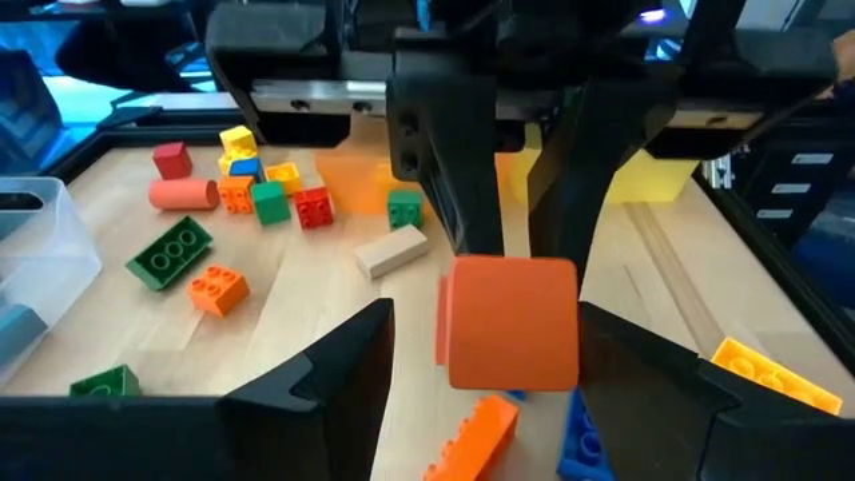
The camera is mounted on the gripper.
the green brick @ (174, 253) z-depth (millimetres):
375
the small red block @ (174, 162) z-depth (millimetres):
488
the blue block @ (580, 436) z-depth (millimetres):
244
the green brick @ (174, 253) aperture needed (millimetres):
35
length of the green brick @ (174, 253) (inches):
3
